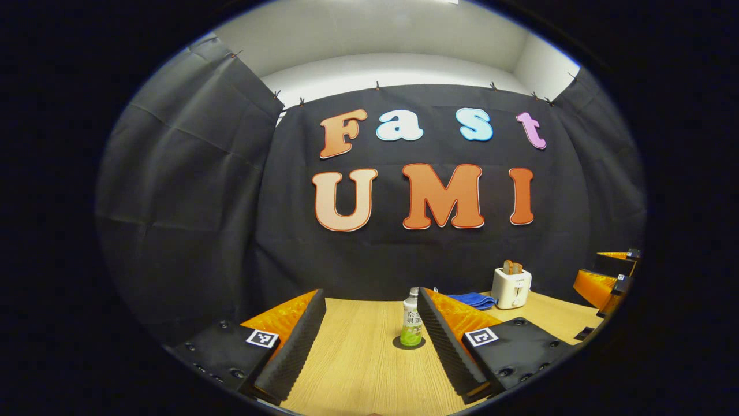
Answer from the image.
distance from camera to the point at (x=351, y=201) (centimeters): 77.9
the point at (x=368, y=208)/the point at (x=342, y=112) closer to camera: point at (x=368, y=208)
est. distance the point at (x=368, y=208) to the point at (x=351, y=201) (centimeters): 8.3
real distance the point at (x=302, y=325) to the point at (x=342, y=112) (centimeters): 107.8
the point at (x=302, y=325)/the point at (x=477, y=137) farther from lens: point at (x=477, y=137)
the point at (x=233, y=215) depth (from camera) (centimeters): 64.0
